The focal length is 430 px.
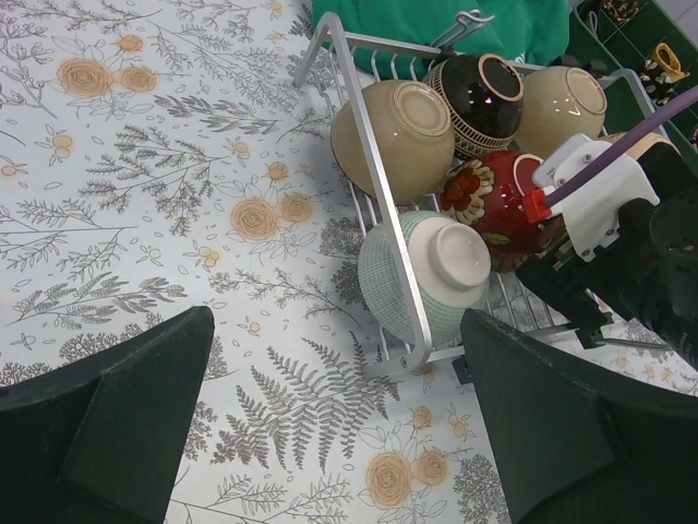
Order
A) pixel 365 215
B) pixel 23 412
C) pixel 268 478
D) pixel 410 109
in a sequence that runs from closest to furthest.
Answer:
pixel 23 412, pixel 268 478, pixel 410 109, pixel 365 215

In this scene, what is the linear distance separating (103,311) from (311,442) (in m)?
0.178

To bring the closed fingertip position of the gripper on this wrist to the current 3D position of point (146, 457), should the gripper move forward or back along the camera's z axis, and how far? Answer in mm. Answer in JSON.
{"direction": "back", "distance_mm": 49}

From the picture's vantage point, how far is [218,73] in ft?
1.323

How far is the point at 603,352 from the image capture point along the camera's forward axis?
1.546 feet

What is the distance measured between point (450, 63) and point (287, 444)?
1.191 feet

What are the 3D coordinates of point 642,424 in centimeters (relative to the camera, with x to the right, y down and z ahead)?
(4.4, 2.3, 6.1)

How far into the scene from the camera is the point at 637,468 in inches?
2.48

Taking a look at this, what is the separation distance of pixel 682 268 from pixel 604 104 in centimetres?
32.4

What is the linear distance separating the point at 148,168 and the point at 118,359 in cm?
29.0

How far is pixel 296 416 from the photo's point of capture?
32.3cm

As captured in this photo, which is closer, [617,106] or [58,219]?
[58,219]

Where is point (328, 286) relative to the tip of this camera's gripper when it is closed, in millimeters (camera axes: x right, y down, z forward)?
(-9, 0, 222)

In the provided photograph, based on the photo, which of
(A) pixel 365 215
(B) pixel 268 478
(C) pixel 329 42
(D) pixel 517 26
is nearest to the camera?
(B) pixel 268 478

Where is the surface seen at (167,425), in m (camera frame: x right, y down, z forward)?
(-0.046, 0.042, 0.112)

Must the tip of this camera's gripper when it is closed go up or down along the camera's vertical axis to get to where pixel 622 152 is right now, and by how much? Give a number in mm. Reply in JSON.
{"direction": "up", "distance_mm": 80}

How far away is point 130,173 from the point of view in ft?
1.111

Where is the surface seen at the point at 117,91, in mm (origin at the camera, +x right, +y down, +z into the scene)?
(-189, -148, 358)

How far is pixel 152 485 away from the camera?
0.339 feet

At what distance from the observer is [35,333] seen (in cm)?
27.8

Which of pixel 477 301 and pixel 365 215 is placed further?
pixel 365 215

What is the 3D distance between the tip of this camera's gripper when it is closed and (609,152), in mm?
192

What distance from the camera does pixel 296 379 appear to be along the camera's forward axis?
1.092ft

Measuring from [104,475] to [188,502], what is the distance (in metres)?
0.233

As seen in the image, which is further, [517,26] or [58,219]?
[517,26]

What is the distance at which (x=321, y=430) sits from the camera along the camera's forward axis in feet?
1.072

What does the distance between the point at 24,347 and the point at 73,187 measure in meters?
0.121
